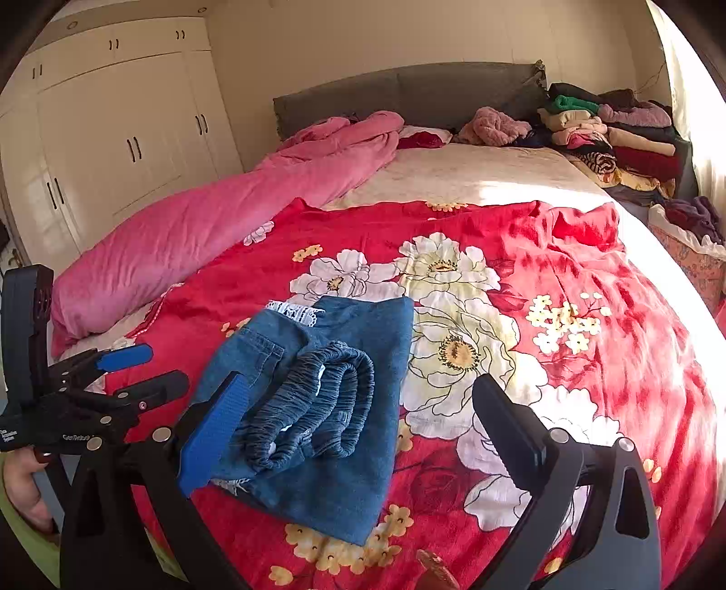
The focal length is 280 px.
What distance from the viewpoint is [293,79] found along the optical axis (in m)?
1.859

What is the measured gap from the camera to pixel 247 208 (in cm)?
61.6

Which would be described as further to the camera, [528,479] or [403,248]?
[403,248]

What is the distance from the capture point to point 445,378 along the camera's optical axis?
23.4cm

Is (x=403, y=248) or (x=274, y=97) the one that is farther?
(x=274, y=97)

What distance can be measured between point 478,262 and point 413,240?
109 mm

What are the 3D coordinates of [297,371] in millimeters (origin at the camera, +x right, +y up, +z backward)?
(-48, -56, -206)

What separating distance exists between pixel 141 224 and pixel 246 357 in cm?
51.4

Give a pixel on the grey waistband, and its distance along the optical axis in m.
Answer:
[313, 409], 0.191 m

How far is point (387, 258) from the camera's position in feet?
1.346

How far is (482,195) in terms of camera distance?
633mm

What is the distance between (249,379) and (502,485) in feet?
0.740

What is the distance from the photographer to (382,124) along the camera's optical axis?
1373 mm

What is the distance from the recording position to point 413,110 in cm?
161.4

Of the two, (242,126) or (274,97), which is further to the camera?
(242,126)

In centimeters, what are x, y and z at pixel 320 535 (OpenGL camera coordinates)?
(-2.9, -17.0, -14.5)

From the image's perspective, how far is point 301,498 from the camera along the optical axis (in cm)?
15.7

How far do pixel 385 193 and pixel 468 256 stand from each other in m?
0.475
